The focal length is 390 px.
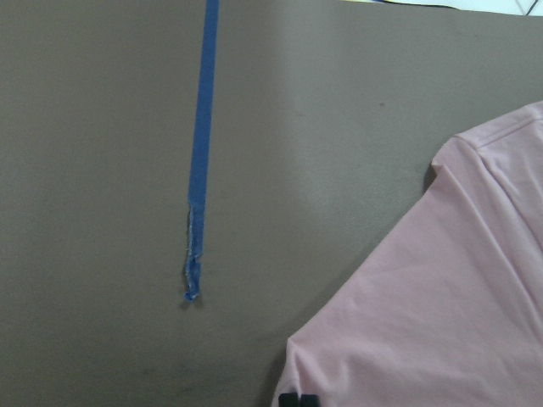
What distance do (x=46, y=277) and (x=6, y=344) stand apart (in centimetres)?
3.3

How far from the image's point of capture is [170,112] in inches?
9.90

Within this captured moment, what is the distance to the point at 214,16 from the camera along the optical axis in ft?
0.99

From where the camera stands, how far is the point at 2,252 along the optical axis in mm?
196

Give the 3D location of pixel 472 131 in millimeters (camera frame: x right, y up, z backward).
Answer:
(135, 50, -265)

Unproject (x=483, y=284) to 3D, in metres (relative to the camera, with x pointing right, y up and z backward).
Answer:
(0.113, -0.042, -0.212)

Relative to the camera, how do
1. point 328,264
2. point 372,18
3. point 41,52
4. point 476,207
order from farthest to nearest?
point 372,18 → point 41,52 → point 476,207 → point 328,264

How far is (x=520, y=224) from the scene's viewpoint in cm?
23.3

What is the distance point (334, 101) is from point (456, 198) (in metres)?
0.10

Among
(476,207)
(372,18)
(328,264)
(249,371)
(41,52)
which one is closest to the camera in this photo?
(249,371)

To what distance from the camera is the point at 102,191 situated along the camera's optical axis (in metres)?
0.22

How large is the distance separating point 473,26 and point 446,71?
70 mm

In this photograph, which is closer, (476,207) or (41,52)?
(476,207)

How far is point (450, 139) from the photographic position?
0.849ft

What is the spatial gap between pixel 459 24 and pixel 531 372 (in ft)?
0.90

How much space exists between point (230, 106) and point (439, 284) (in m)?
0.17

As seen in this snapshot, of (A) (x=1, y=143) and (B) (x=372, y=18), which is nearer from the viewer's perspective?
(A) (x=1, y=143)

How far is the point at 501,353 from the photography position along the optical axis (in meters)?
0.19

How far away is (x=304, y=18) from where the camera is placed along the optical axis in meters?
0.31

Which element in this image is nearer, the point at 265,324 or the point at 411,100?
the point at 265,324

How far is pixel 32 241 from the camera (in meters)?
0.20

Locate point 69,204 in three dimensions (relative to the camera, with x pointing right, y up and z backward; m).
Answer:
(-0.109, 0.001, -0.213)
